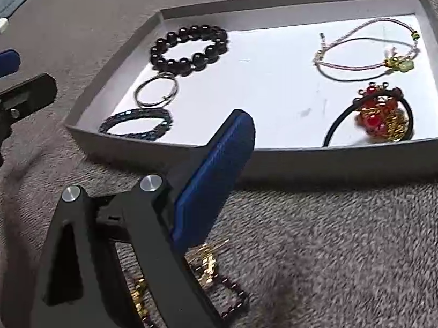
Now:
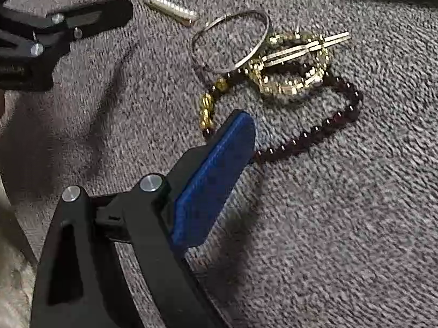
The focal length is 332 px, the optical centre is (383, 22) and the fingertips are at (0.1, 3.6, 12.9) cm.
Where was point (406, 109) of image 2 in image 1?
[285, 301]
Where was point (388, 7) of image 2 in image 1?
[260, 198]
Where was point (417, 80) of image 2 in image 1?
[289, 277]
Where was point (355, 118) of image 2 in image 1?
[247, 309]
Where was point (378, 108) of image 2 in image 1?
[262, 302]
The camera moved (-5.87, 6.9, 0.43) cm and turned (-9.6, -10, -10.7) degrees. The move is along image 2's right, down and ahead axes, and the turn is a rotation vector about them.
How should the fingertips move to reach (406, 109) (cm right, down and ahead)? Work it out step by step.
Same point in image 1: (285, 301)
Lens distortion: too large to triangulate
Estimated depth ≈ 13.8 cm
Right of the camera = (x - centre x) × depth / focal length = (406 - 383) × 13.8 / 332 = 1.0 cm
Down from the camera = (y - centre y) × depth / focal length = (109 - 22) × 13.8 / 332 = 3.6 cm
Offset = (right, down, depth) - fingertips = (1.0, 3.6, 13.8) - (0.1, 3.6, 12.9) = (0.9, 0.0, 0.9) cm
Between the fingers? maybe
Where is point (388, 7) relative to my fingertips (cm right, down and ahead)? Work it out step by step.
Same point in image 1: (260, 198)
Lens distortion: too large to triangulate
Estimated depth ≈ 18.3 cm
Right of the camera = (x - centre x) × depth / focal length = (388 - 383) × 18.3 / 332 = 0.3 cm
Down from the camera = (y - centre y) × depth / focal length = (7 - 22) × 18.3 / 332 = -0.8 cm
Offset = (right, down, depth) - fingertips = (0.3, -0.8, 18.3) - (0.1, 3.6, 12.9) = (0.2, -4.4, 5.4) cm
Between the fingers? no
